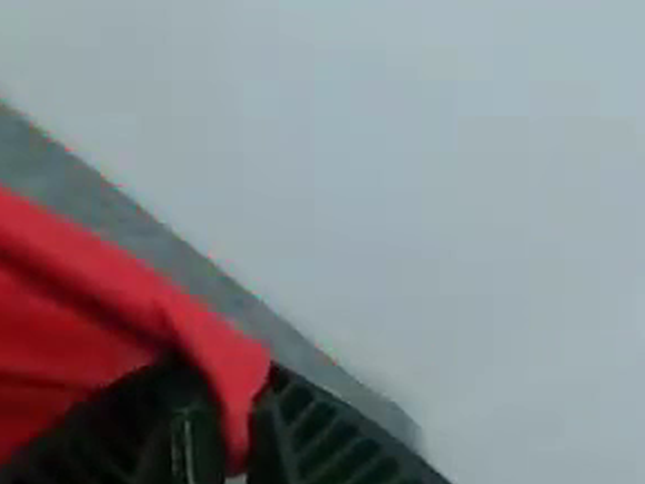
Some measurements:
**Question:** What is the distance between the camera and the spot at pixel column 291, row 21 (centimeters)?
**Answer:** 52.0

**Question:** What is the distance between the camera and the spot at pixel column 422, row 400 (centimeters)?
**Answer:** 70.9

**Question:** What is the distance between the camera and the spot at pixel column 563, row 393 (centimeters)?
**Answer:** 67.5

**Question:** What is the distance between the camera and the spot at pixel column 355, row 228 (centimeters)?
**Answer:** 61.0

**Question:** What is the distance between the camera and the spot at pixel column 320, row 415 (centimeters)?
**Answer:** 11.5

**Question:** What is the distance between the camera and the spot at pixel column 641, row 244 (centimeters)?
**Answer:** 57.8

